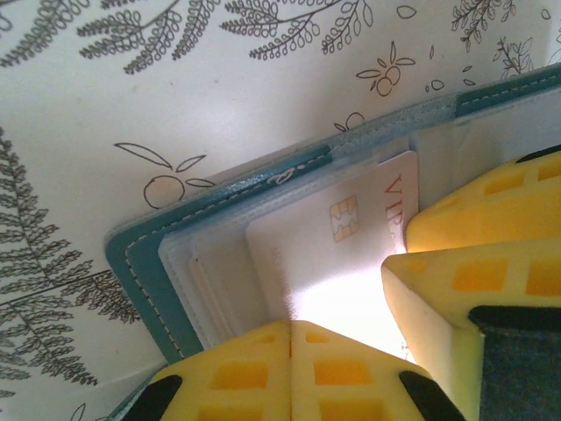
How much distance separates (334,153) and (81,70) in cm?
5.8

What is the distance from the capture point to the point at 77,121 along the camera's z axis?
6.4 centimetres

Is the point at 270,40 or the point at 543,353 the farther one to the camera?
the point at 270,40

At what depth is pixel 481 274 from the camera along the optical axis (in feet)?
0.225

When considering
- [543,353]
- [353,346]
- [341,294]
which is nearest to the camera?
[543,353]

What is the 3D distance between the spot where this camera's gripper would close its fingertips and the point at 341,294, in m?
0.019

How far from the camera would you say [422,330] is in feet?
0.235

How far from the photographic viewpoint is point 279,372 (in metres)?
0.064

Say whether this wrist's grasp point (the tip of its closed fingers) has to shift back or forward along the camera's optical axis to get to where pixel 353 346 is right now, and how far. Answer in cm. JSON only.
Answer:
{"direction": "back", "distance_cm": 2.1}

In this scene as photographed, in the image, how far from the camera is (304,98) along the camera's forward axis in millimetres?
83

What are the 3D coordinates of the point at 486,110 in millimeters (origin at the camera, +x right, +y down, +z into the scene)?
(62, -31, 104)

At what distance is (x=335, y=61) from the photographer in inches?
3.28

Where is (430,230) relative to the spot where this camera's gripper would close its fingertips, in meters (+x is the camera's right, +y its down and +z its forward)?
(0.041, -0.029, 0.006)

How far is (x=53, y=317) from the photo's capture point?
7.3 cm

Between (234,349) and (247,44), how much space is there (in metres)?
0.066

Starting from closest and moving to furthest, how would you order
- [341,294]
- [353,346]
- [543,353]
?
[543,353]
[353,346]
[341,294]

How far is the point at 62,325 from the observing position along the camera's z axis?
7.5 centimetres

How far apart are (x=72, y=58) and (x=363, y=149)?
0.223 ft

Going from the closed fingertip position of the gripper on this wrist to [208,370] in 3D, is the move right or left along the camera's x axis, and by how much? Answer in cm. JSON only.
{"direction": "left", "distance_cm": 1.6}

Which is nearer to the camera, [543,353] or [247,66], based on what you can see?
[543,353]

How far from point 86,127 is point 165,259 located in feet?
0.104

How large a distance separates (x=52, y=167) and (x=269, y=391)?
5.8cm

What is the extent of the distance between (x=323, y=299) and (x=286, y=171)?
3.9 cm

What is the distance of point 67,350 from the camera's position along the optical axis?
77mm

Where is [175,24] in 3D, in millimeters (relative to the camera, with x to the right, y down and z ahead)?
(-21, -36, 66)

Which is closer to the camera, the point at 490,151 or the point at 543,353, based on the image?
the point at 543,353

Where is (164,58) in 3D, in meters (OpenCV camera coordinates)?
(-0.023, -0.030, 0.067)
